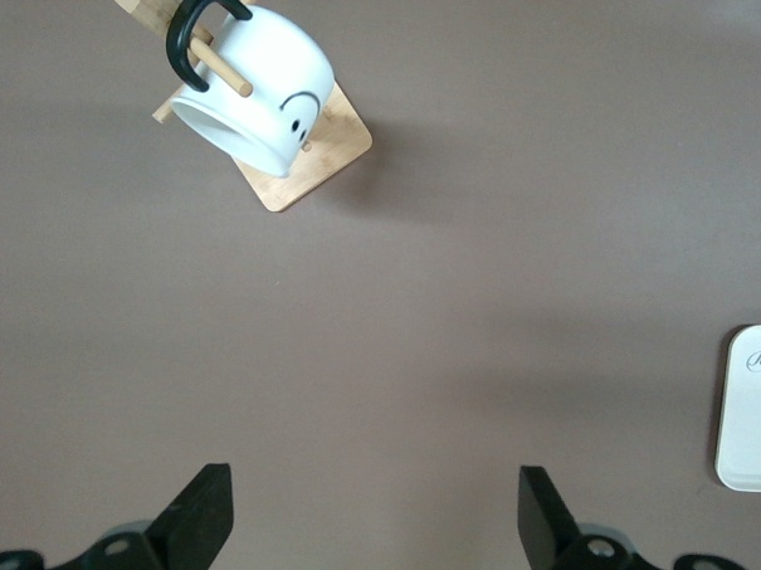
the cup at (261, 128) offset from the fingertips along pointing direction (millimetres): 186
EE vertical move in image to aim at the cup at (261, 128): up
lateral gap from the fingertips to the cup at (261, 128) (millimetres; count right as positive): -90
